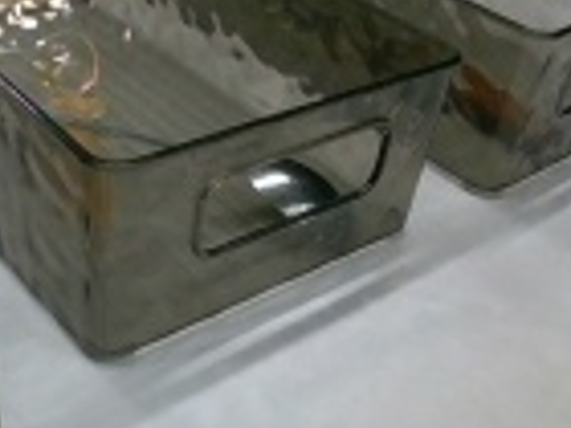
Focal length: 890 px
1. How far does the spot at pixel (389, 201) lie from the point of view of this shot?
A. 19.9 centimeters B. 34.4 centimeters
B. 34.4 centimeters
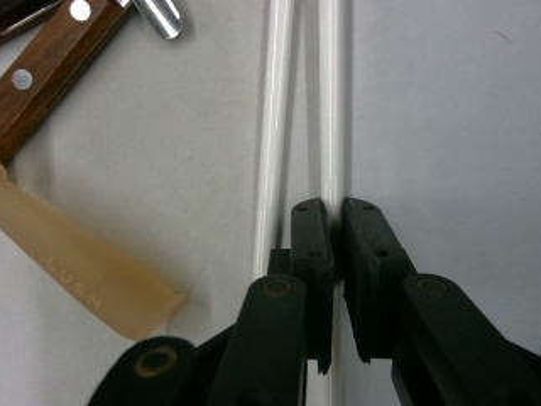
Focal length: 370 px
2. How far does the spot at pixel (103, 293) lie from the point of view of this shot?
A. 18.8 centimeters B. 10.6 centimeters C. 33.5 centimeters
B. 10.6 centimeters
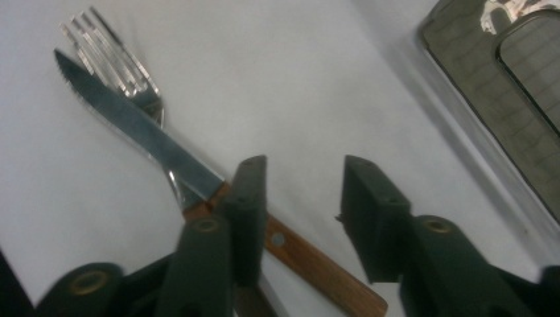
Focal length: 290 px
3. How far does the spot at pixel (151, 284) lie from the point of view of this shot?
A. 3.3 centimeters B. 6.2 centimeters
B. 6.2 centimeters
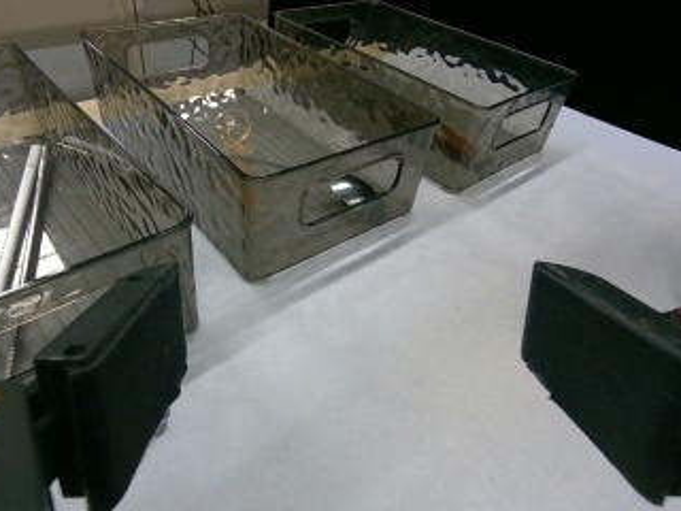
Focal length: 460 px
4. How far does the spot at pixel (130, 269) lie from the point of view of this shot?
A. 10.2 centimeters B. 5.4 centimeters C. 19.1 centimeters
C. 19.1 centimeters
